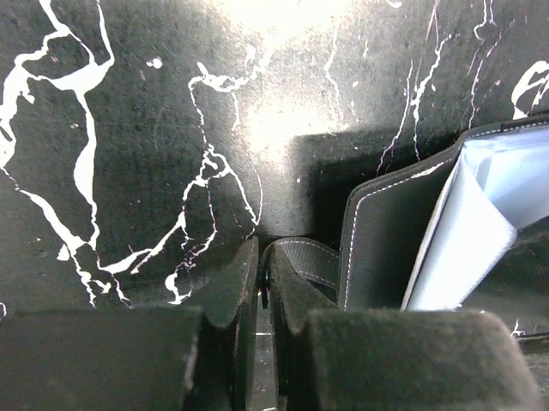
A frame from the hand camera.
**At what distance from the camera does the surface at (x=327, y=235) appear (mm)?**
The surface at (x=327, y=235) sits about 162 mm away.

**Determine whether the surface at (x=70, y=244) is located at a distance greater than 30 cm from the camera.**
no

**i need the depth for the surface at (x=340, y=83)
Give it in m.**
The depth is 0.129 m.

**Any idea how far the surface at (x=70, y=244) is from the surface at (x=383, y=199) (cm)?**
Just about 12.6 cm.

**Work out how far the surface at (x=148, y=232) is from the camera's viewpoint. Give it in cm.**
It's about 13.8 cm away.

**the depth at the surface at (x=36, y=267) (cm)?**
Its depth is about 13.3 cm.

